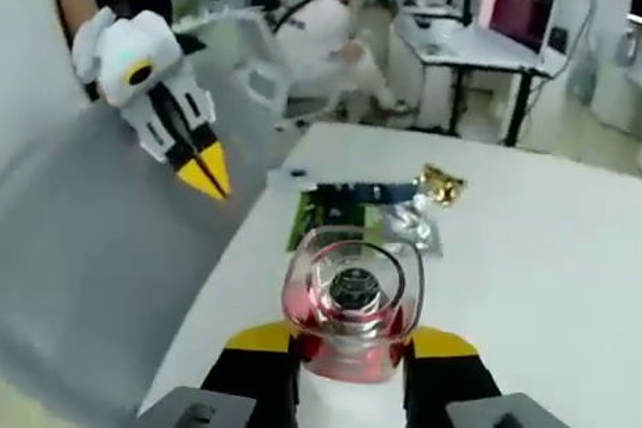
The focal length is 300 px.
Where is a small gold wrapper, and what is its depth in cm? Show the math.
Position in the image: (441, 186)
Edges: (420, 176), (459, 195)
Apparent size = sqrt((459 - 420)^2 + (195 - 176)^2) = 43 px
True size: about 5.8 cm
Depth = focal length * true size / apparent size = 300 * 5.8 / 43 = 40.5 cm
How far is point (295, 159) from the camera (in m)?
0.42
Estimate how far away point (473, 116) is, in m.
2.03
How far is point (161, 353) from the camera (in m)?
0.20
